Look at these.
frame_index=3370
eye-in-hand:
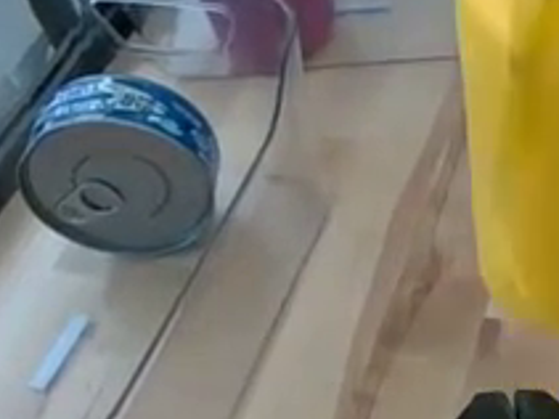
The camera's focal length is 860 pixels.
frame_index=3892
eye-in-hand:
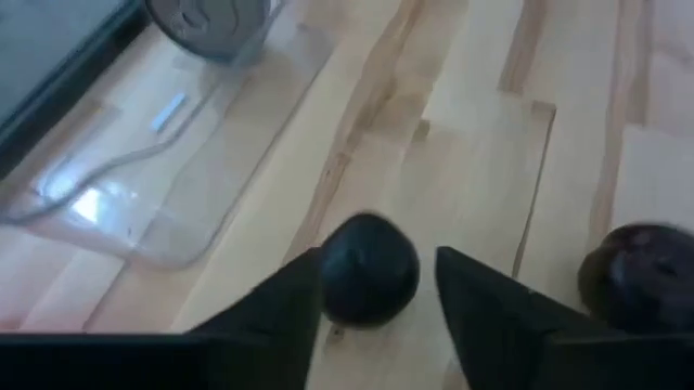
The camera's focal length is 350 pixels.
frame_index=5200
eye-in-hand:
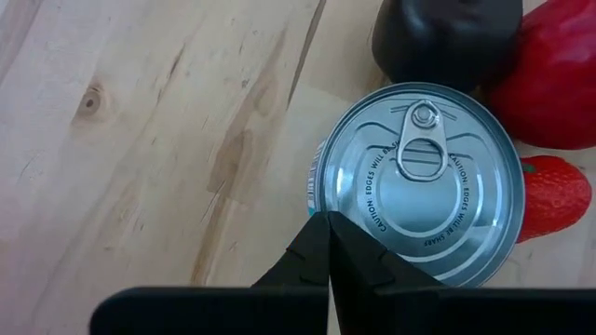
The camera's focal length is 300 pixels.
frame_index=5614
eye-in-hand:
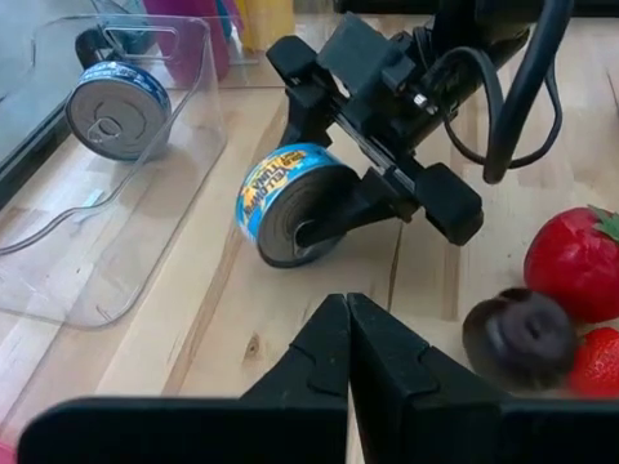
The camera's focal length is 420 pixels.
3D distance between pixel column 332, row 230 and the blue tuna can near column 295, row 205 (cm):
3.0
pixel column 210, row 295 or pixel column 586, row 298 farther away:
pixel column 210, row 295
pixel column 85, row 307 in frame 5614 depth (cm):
30.5
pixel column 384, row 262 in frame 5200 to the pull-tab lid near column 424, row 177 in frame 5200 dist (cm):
5.7
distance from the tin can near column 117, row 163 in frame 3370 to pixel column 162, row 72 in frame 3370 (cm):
14.8
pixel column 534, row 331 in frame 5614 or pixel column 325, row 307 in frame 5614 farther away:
pixel column 534, row 331 in frame 5614
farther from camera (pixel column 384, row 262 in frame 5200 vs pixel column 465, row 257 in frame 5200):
pixel column 465, row 257 in frame 5200
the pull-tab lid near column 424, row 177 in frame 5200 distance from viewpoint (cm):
11.5
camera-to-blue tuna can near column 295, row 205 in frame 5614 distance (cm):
26.4
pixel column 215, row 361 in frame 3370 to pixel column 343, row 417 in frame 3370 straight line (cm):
6.7
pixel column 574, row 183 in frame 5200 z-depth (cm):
12.5
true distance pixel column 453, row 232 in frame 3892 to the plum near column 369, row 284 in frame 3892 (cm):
8.3
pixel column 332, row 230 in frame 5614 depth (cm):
27.5
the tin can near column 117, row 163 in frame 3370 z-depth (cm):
39.8
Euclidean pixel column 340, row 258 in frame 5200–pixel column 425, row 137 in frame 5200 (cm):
6.2
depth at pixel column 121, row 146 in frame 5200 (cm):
13.1
